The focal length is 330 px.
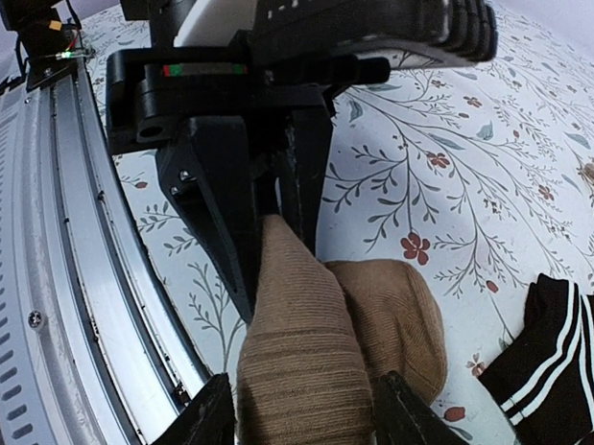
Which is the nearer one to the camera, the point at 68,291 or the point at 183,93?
the point at 183,93

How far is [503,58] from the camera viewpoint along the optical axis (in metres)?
0.305

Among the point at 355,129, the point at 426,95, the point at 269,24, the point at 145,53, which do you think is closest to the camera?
the point at 269,24

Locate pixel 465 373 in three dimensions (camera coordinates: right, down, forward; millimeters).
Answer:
(78, 70, 127)

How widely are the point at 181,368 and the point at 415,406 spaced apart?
10.5cm

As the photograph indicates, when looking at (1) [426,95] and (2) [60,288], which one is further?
(1) [426,95]

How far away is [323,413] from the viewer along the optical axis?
8.4cm

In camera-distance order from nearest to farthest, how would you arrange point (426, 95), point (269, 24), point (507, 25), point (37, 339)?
1. point (269, 24)
2. point (37, 339)
3. point (426, 95)
4. point (507, 25)

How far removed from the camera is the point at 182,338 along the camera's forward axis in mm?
141

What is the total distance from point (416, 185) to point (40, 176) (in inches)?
10.78

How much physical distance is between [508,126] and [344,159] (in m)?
0.154

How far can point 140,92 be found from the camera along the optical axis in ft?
0.288

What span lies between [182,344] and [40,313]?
0.090 metres

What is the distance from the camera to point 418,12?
0.039m

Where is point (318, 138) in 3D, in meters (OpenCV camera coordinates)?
(0.008, -0.032, 0.121)

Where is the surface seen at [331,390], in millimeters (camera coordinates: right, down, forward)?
(10, 50, 88)

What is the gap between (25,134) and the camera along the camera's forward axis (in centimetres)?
23.1

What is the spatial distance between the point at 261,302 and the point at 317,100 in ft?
0.254

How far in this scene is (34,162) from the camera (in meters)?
0.208

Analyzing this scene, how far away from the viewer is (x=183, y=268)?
16.0 cm

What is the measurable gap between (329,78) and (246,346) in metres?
0.085

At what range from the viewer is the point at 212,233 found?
130 mm
